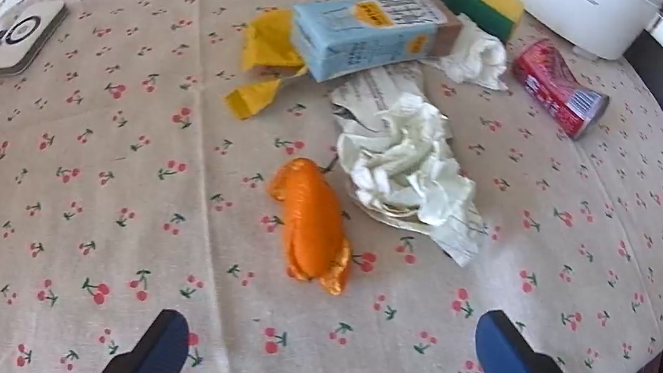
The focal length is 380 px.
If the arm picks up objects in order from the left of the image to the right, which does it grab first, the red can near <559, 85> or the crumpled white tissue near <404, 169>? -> the crumpled white tissue
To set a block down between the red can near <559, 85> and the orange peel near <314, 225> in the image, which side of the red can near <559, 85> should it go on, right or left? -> left
